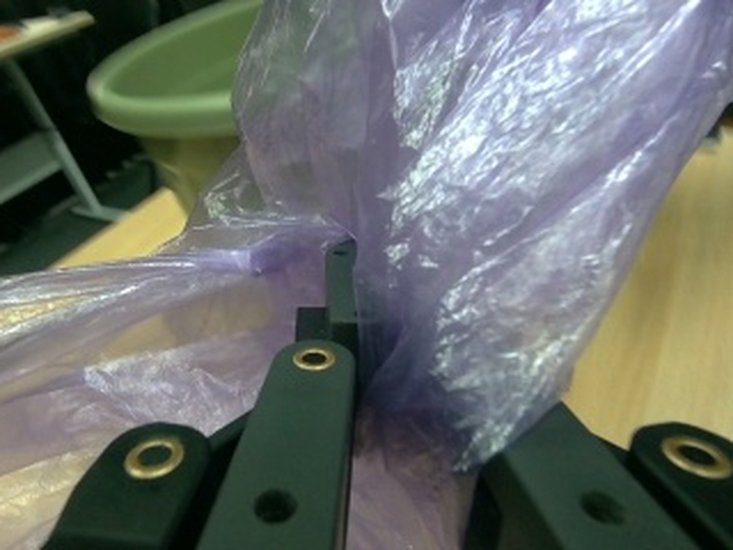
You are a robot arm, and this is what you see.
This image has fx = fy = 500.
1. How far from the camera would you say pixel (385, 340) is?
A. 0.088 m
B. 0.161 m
A
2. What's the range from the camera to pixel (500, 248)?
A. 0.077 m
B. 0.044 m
A
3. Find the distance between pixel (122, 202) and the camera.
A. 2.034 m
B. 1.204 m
A
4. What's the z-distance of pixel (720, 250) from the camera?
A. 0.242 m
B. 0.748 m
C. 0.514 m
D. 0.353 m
D
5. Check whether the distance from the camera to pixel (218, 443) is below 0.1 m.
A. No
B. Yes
B
